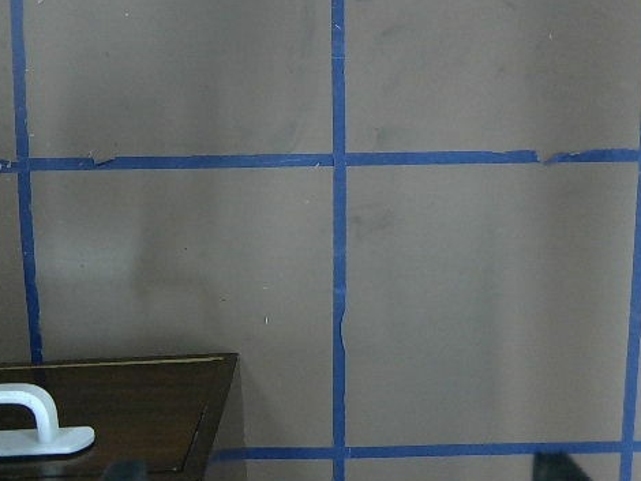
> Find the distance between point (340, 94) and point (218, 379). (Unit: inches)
9.1 inches
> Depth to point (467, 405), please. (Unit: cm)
52.2 centimetres
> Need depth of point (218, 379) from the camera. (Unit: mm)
450 millimetres
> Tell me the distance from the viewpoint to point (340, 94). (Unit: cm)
48.5 centimetres
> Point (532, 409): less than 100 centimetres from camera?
yes
